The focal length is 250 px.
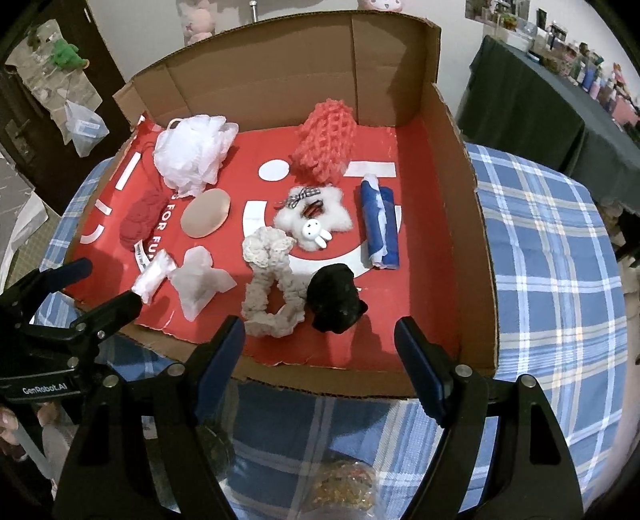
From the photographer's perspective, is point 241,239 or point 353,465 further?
point 241,239

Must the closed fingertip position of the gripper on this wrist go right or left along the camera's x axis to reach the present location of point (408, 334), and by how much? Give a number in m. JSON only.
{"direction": "right", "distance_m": 0.036}

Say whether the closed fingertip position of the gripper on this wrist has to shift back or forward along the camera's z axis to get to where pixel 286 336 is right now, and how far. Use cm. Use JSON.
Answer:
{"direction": "forward", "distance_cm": 3.2}

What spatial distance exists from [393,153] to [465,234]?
0.465ft

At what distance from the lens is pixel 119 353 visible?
6.67 inches

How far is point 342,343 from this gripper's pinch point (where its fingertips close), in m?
0.038

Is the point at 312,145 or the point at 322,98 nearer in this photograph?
the point at 312,145

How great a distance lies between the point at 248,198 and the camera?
0.224 m

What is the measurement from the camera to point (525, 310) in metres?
0.144

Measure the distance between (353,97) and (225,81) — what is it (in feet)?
0.477

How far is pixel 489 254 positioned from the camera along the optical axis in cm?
9.7

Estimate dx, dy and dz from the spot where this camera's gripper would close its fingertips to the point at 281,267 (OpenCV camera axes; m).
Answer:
(-0.025, -0.028, 0.033)

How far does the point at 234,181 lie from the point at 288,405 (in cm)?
21.2

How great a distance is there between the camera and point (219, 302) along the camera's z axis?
17.9cm

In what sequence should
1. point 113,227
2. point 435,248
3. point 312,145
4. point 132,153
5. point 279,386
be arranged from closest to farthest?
1. point 279,386
2. point 435,248
3. point 312,145
4. point 113,227
5. point 132,153

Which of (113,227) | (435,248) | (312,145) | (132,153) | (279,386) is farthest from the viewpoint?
(132,153)

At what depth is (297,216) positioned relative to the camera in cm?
19.2

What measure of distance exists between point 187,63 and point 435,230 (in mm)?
306

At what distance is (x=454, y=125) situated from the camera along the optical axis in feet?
0.441

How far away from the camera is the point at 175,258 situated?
8.10 inches

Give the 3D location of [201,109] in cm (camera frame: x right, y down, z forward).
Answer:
(-14.8, -18.5, 24.9)

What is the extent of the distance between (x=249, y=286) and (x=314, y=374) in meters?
0.074

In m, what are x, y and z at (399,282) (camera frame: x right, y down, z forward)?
(0.058, 0.019, 0.171)

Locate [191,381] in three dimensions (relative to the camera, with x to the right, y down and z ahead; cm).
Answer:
(-4.2, 4.1, 6.6)

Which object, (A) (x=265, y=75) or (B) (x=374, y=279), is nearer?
(B) (x=374, y=279)

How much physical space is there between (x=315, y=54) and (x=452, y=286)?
0.778 ft

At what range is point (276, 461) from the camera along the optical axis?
0.409ft
